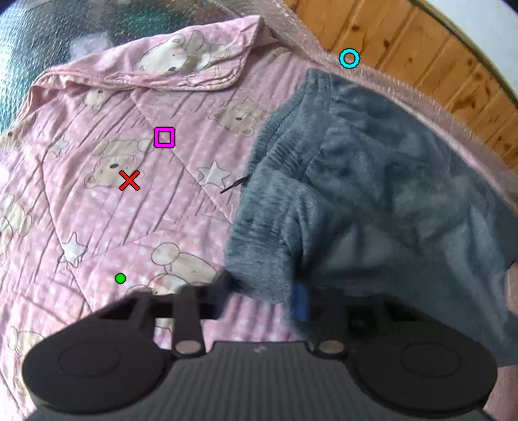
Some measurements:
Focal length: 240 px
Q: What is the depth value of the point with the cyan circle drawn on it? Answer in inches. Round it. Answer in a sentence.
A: The camera sees the point with the cyan circle drawn on it at a depth of 13 inches.
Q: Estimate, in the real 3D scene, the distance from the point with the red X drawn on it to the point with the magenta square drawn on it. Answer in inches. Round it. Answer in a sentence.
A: The distance of the point with the red X drawn on it from the point with the magenta square drawn on it is about 2 inches.
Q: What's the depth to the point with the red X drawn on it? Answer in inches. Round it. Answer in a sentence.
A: The camera depth at the point with the red X drawn on it is 6 inches.
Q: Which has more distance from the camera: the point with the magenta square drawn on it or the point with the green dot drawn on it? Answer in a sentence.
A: Ranking the point with the green dot drawn on it and the point with the magenta square drawn on it by depth, the farther comes out as the point with the magenta square drawn on it.
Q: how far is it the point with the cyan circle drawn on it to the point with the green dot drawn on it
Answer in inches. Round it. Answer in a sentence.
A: Going straight from the point with the cyan circle drawn on it to the point with the green dot drawn on it covers 18 inches.
